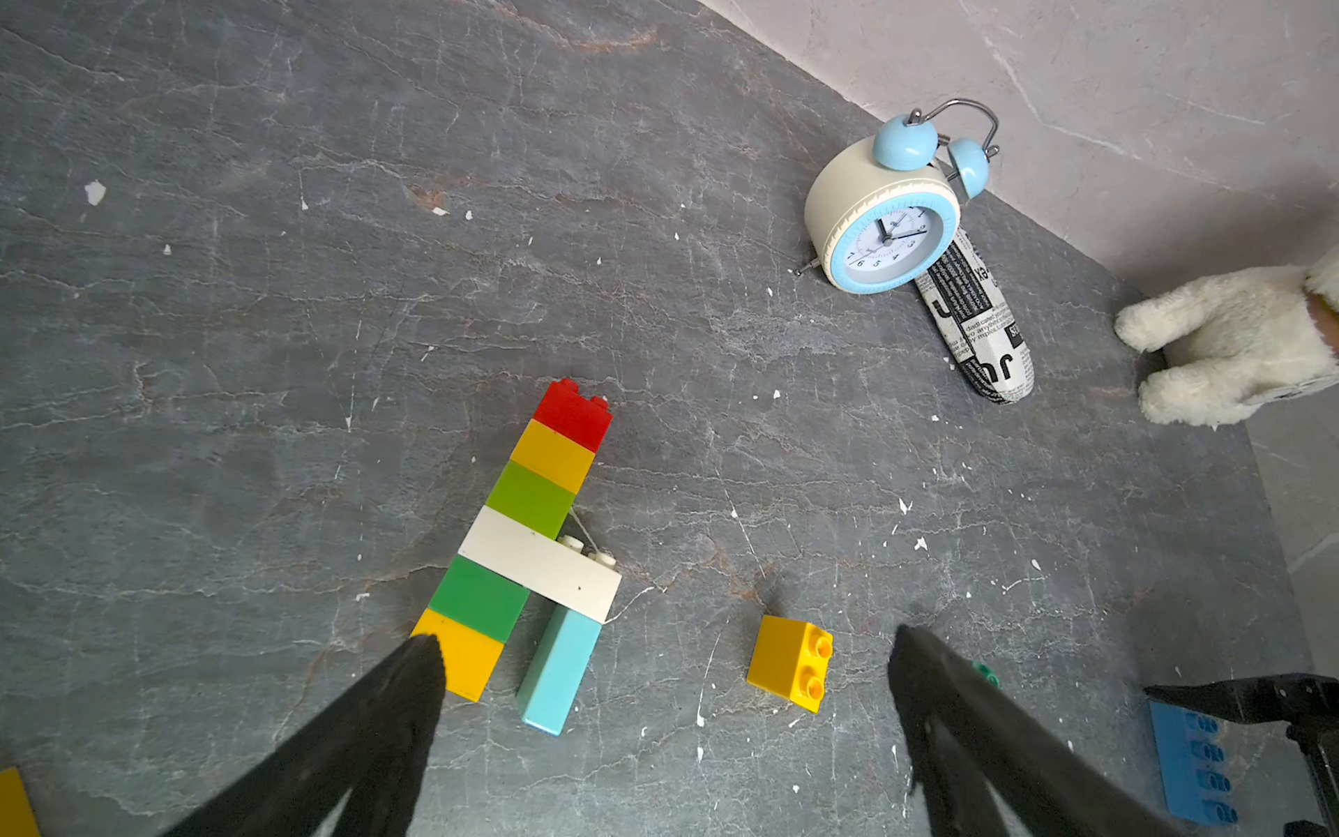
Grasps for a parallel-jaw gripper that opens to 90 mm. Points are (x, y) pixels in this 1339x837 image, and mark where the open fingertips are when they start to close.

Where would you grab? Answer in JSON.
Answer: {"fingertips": [[462, 494], [630, 580]]}

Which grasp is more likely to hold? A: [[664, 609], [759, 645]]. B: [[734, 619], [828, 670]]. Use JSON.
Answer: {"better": "B", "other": "finger_hits_object"}

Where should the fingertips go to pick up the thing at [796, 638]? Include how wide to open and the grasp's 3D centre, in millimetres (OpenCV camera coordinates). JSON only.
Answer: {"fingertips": [[773, 716], [785, 602]], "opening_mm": 49, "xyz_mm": [56, 120, 234]}

